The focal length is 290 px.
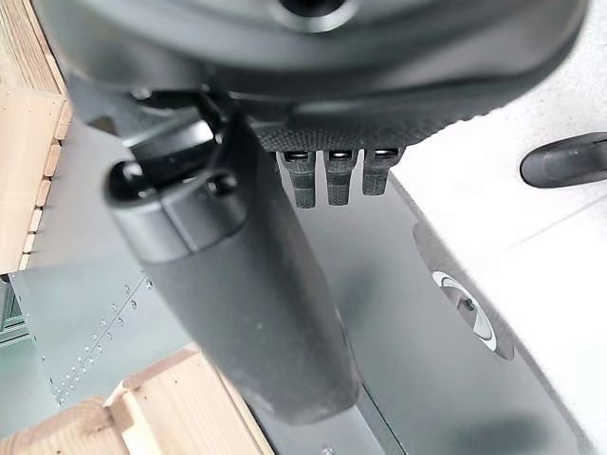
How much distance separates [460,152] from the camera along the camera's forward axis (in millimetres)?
515

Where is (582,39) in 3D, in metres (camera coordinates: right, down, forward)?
(0.414, -0.291, 0.411)

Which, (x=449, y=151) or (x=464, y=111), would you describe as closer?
(x=464, y=111)

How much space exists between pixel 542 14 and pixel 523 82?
0.52 inches

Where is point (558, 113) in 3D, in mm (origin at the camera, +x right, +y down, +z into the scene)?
(398, -192, 443)

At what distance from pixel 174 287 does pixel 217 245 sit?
15mm

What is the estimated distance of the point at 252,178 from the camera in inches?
2.55

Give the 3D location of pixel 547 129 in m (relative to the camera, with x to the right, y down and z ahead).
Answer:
(0.390, -0.170, 0.454)

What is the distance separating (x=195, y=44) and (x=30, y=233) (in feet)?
1.847

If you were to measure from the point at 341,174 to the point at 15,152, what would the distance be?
374mm

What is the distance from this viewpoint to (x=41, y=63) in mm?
356

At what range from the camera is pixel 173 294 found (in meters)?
0.069

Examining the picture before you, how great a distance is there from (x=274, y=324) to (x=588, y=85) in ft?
1.979

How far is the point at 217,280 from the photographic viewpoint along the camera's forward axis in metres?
0.067

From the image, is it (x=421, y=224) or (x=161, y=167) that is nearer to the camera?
(x=161, y=167)

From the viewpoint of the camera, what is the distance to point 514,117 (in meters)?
0.474

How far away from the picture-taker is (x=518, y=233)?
0.490m

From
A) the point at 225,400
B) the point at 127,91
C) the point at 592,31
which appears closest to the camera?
the point at 127,91

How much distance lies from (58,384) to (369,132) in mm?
659

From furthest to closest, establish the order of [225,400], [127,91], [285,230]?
[225,400]
[285,230]
[127,91]

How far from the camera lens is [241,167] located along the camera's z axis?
0.201ft

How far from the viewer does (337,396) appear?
0.363ft

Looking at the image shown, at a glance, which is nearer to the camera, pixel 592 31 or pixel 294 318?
pixel 294 318
